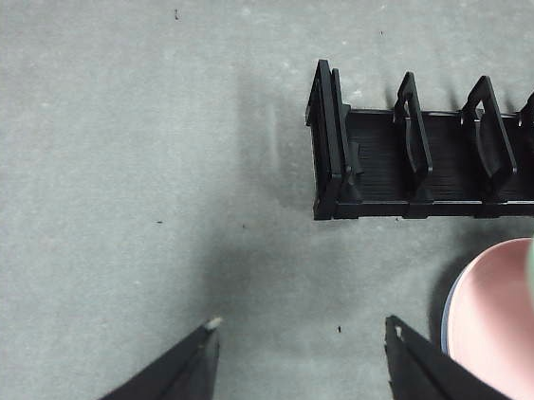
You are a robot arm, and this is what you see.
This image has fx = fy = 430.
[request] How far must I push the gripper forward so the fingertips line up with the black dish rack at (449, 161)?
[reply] Approximately 32.2 cm.
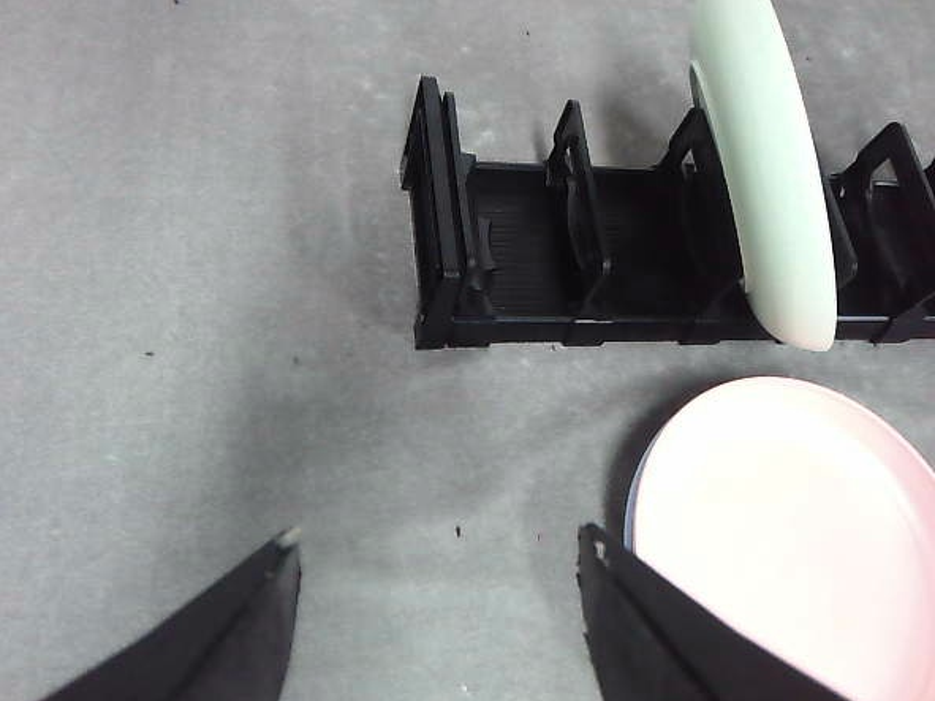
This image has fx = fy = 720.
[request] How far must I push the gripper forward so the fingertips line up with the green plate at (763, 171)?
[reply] Approximately 19.8 cm.
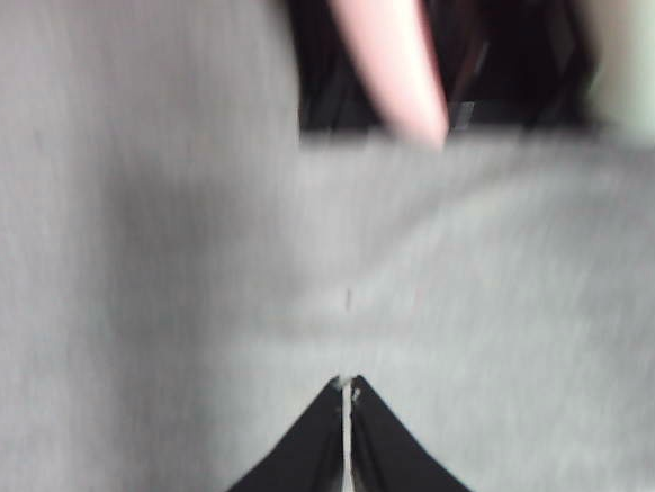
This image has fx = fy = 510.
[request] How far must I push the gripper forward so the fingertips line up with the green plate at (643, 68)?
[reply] Approximately 16.1 cm.
